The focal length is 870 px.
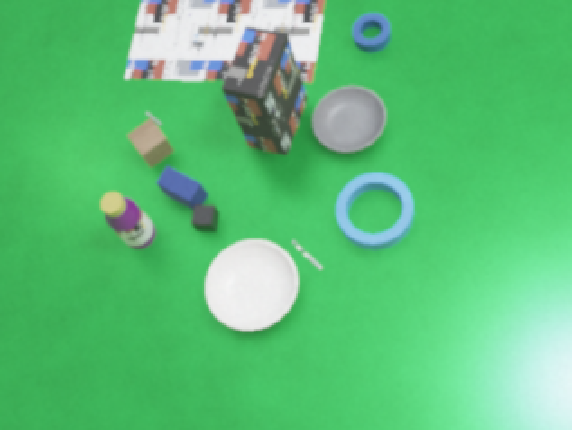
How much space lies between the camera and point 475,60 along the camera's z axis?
1.26m

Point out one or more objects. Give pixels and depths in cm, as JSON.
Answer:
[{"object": "bowl", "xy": [251, 284], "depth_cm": 118.4}, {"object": "block", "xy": [181, 188], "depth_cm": 121.8}]

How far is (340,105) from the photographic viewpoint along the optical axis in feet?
4.15

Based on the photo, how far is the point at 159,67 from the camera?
1.35 meters

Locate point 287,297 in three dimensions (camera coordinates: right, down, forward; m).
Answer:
(0.002, 0.110, 1.158)

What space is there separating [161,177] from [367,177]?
28.8cm

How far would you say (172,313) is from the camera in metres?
1.19

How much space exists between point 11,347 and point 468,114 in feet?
2.37

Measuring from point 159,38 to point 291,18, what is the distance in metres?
0.21

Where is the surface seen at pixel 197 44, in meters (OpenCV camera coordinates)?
(-0.137, -0.262, 1.358)

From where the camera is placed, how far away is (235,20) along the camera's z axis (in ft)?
4.46

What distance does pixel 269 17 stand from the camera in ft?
4.43

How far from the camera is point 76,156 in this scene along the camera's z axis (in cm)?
132.1

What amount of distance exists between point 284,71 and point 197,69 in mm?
228

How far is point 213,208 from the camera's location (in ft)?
3.97
